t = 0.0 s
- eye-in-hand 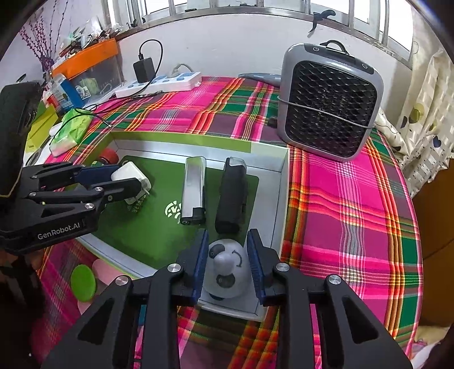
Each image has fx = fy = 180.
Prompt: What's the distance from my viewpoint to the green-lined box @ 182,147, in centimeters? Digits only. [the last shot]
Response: 19.3

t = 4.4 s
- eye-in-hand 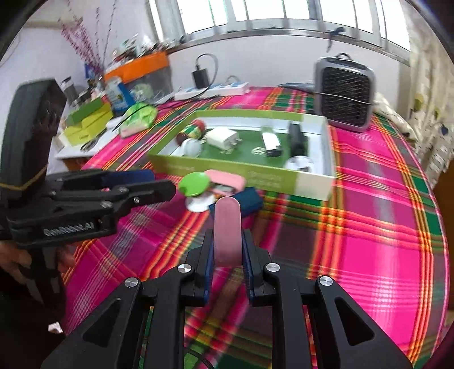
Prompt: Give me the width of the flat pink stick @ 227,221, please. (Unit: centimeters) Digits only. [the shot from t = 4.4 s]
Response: 1.8

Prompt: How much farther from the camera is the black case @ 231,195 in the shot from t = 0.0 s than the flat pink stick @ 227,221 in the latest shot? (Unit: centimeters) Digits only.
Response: 2.4

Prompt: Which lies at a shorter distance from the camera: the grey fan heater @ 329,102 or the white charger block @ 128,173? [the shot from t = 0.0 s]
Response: grey fan heater

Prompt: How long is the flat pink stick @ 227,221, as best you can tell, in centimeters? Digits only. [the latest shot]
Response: 4.8

